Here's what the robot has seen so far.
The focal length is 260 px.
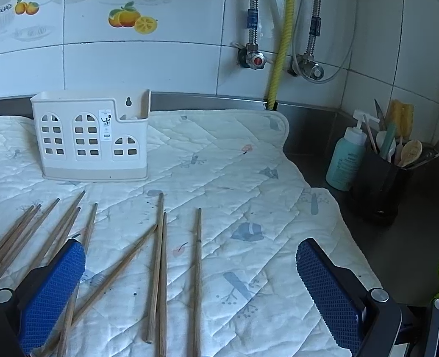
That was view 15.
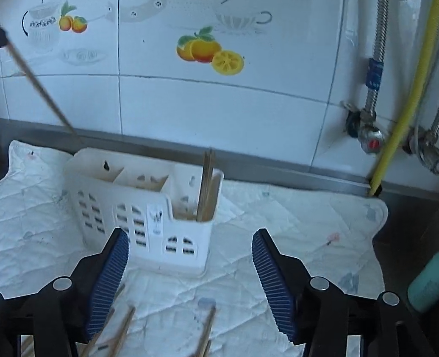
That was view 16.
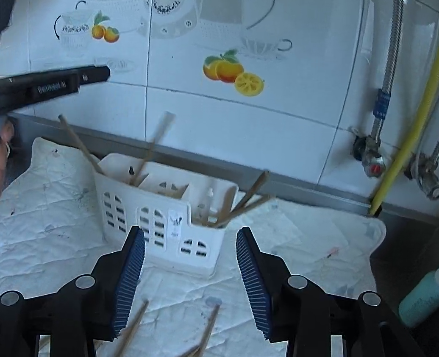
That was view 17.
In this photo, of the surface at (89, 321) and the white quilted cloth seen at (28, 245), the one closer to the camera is the surface at (89, 321).
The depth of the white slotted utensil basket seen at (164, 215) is 324 mm.
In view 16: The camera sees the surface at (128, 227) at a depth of 305 mm.
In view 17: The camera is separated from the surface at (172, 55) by 389 mm.
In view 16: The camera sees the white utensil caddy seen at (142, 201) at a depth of 276 mm.
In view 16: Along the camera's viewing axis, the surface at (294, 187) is 412 mm out.
